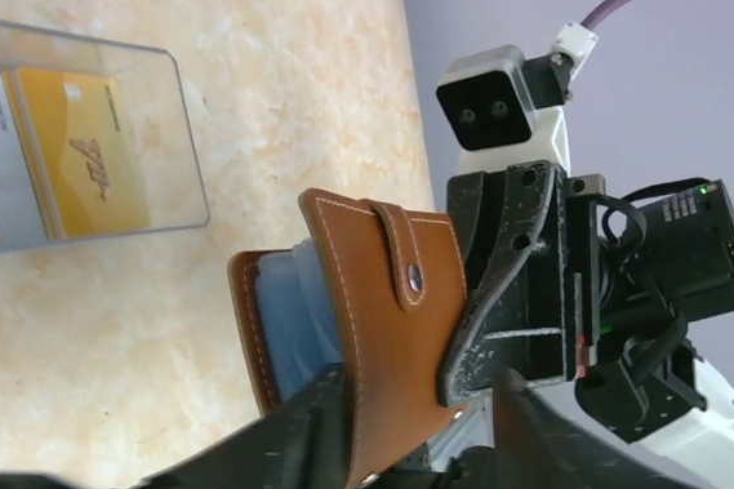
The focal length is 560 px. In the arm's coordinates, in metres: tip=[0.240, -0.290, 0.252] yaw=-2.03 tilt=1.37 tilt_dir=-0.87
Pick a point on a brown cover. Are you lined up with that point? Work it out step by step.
Brown cover: at (386, 244)
Going straight down, the gripper lands at: (375, 384)
Offset right in the image ~ 0.009 m
Offset up in the image ~ 0.045 m
Image right, in the arm's axes = (cos(yaw), sin(yaw)) = (cos(-2.03), sin(-2.03)) = (-0.443, -0.896)
Image up, in the arm's axes = (-sin(yaw), cos(yaw)) = (0.896, -0.443)
Move = offset right * image right + offset up * image up = 0.009 * (-0.443, -0.896) + 0.045 * (0.896, -0.443) = (0.036, -0.028) m
New position = tip + move = (0.240, -0.290) + (0.036, -0.028) = (0.276, -0.318) m
Distance to move = sqrt(0.036**2 + (-0.028)**2) = 0.046 m
Lined up (within 0.02 m)? 0.046 >= 0.02, so no
